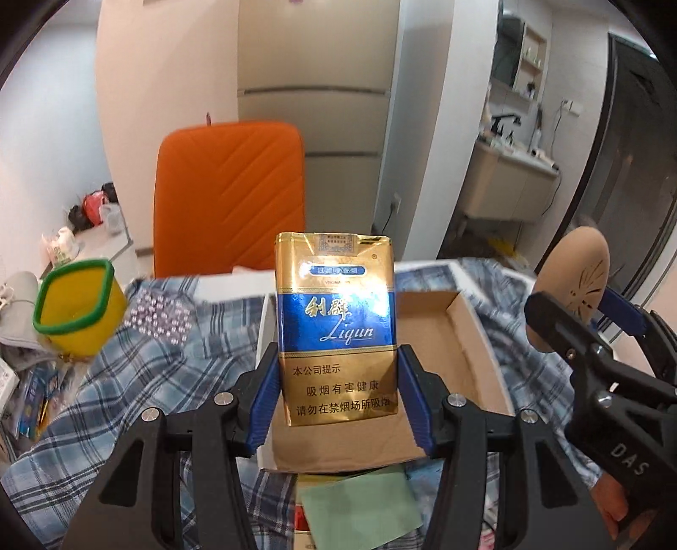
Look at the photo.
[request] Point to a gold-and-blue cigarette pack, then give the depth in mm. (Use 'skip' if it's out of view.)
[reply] column 337, row 326, 107mm
